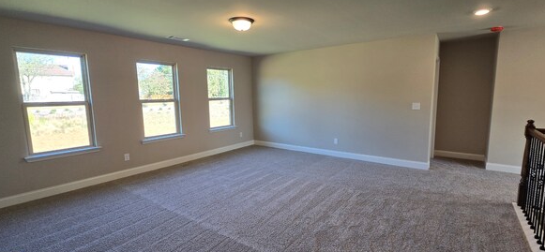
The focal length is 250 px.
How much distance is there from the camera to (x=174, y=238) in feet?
7.92

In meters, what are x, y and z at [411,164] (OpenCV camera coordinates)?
(2.48, 0.68, 4.45)

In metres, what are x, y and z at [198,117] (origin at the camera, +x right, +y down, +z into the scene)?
(-1.53, -0.17, 5.33)

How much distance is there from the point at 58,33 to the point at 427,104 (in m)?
5.55

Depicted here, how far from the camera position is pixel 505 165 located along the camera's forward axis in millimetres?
4027

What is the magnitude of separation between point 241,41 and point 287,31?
1063 mm

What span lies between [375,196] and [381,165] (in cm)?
154

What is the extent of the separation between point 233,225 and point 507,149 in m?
4.46

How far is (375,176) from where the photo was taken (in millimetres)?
4013

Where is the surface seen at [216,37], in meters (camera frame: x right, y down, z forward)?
(-0.91, -1.44, 4.15)

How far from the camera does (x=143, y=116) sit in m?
4.50

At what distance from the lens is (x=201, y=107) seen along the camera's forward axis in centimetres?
538

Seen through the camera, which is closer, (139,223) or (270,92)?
(139,223)

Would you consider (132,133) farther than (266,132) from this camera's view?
No

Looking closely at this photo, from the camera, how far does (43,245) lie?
2.35m

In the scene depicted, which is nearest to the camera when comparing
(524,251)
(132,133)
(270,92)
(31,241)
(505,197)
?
(524,251)

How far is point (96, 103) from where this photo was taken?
3.87 meters

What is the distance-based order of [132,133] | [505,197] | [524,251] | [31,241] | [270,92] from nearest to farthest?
[524,251], [31,241], [505,197], [132,133], [270,92]

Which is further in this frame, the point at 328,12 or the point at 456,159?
the point at 456,159

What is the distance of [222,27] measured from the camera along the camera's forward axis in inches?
141

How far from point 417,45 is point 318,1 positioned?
2508 millimetres

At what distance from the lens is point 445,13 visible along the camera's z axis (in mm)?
2918

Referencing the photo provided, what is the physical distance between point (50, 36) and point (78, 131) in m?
1.32
